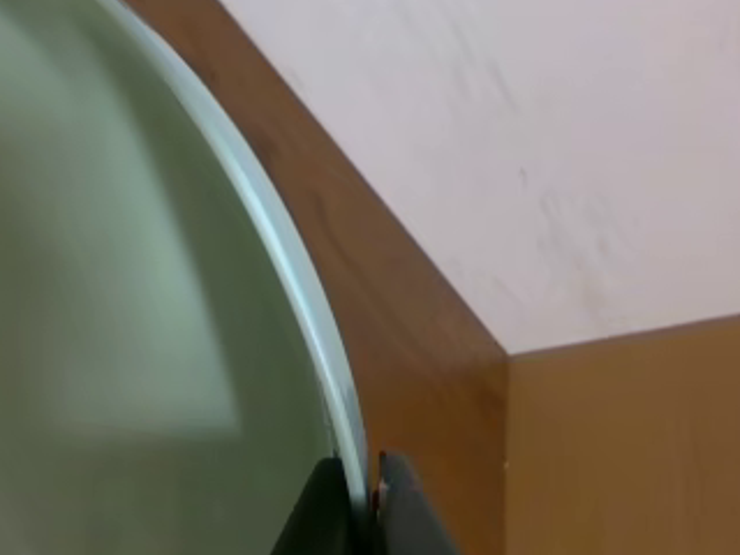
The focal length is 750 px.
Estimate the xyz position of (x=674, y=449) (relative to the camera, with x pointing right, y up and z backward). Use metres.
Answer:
(0.259, -0.146, -0.656)

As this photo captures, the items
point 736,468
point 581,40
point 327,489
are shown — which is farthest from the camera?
point 736,468

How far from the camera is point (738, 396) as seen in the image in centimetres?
65.7

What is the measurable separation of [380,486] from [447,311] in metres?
0.610

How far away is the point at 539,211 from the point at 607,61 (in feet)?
0.468

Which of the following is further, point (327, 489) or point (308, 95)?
point (308, 95)

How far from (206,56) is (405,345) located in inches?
10.74

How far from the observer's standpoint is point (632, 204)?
607mm

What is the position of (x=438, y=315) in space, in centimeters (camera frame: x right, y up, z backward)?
(6.0, -3.3, -66.9)

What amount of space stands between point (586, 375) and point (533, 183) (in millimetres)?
221

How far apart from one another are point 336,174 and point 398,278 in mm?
104

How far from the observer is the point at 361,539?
7.6 cm

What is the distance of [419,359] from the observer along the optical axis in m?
0.624

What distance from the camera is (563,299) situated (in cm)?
69.8

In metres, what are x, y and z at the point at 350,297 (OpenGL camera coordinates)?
(-0.015, -0.014, -0.558)

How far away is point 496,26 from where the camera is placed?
50.5cm

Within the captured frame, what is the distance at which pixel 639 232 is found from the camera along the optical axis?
0.629 m

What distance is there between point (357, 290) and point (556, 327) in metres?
0.248

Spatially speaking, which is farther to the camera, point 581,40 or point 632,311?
point 632,311

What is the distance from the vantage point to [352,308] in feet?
1.829

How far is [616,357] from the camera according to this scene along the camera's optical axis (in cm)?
72.1

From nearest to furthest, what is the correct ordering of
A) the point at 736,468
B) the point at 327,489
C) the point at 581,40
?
1. the point at 327,489
2. the point at 581,40
3. the point at 736,468

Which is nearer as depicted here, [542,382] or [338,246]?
[338,246]
